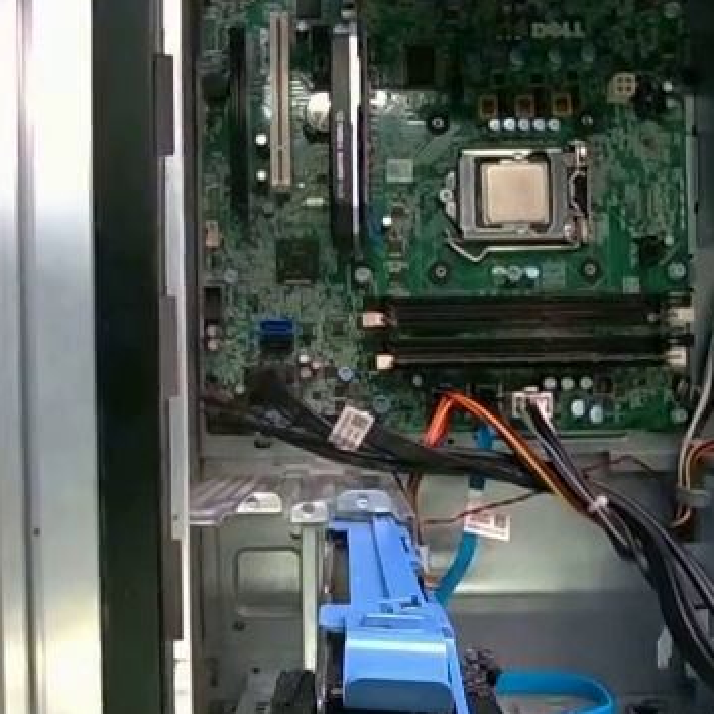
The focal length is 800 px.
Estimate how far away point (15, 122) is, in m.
0.420
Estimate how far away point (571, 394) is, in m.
0.396
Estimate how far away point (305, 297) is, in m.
0.399
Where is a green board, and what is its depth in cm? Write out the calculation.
Location: (525, 51)
Opposite edges: (201, 190), (687, 196)
Size in the image = √((687 − 201)² + (196 − 190)²) = 486 px
Actual size ≈ 24.3 cm
Distance = focal length × actual size / size in the image = 800 × 24.3 / 486 = 40.0 cm
